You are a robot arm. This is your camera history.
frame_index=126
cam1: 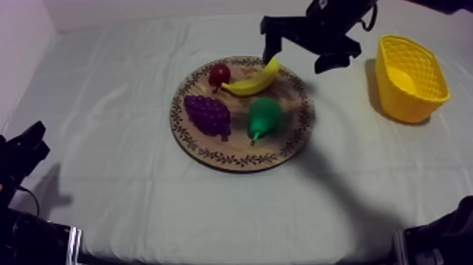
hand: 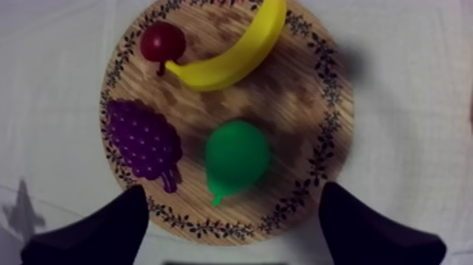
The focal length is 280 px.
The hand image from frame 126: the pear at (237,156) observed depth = 0.24 m
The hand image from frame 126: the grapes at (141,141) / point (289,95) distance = 0.16 m
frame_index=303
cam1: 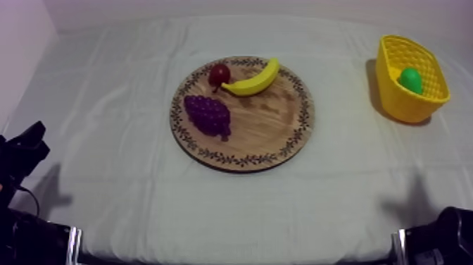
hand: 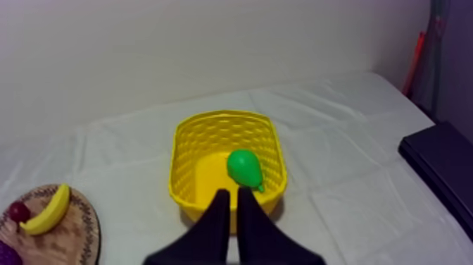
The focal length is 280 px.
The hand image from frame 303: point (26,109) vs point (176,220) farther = Point (26,109)
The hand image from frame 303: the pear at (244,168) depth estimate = 0.50 m
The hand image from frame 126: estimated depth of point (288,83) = 0.27 m
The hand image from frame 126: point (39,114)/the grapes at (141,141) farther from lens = Point (39,114)
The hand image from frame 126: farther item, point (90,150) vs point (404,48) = Point (90,150)
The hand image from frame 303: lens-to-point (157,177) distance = 0.53 m
